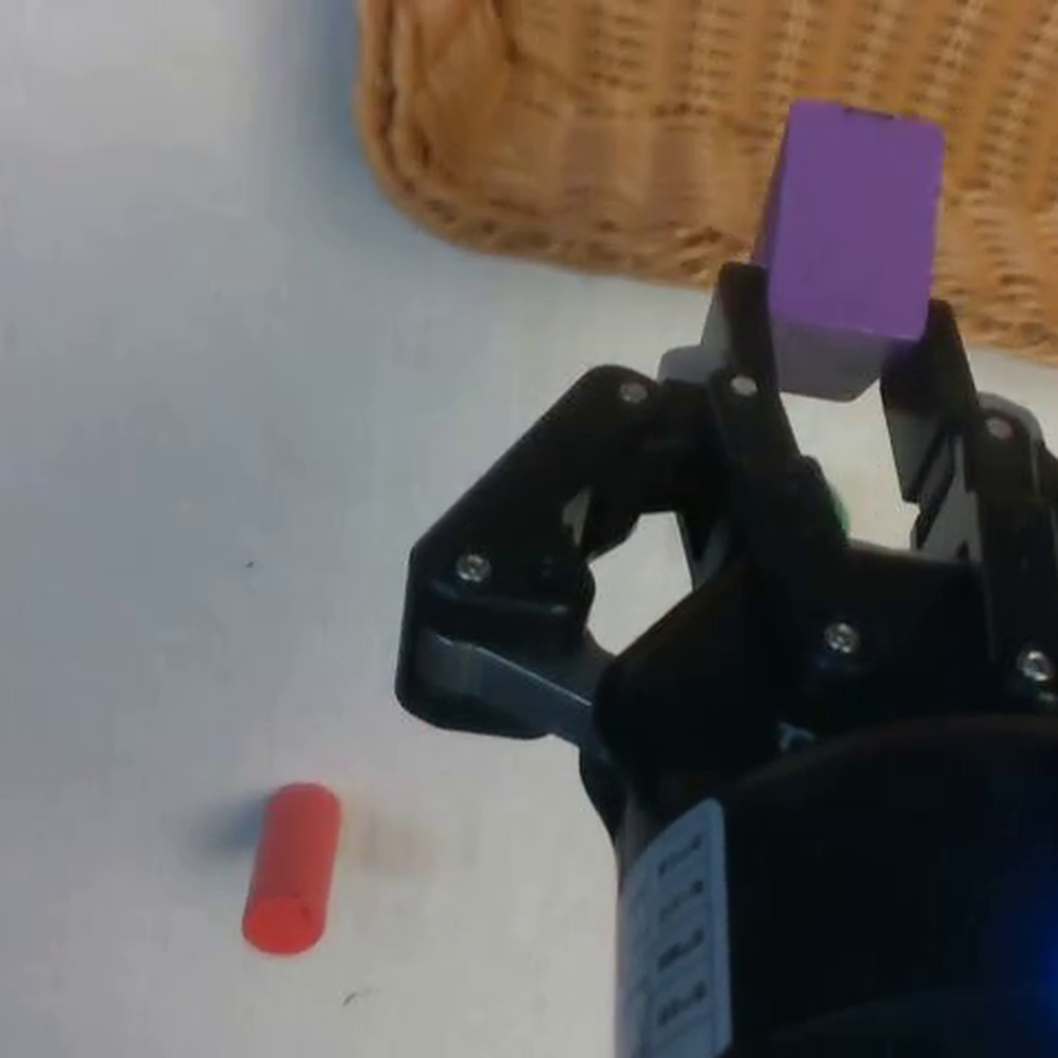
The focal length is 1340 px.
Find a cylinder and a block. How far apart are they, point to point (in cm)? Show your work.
Cylinder: at (289, 869), depth ~ 48.2 cm
Block: at (851, 219), depth ~ 21.7 cm
Gap across the image ~ 23.0 cm
Depth gap = 48.2 - 21.7 = 26.5 cm
Total distance = sqrt(gap across the image**2 + depth gap**2) = sqrt(23.0**2 + 26.5**2) = 35.1 cm
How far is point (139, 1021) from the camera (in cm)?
57.6
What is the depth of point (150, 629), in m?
0.473
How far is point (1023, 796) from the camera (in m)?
0.115
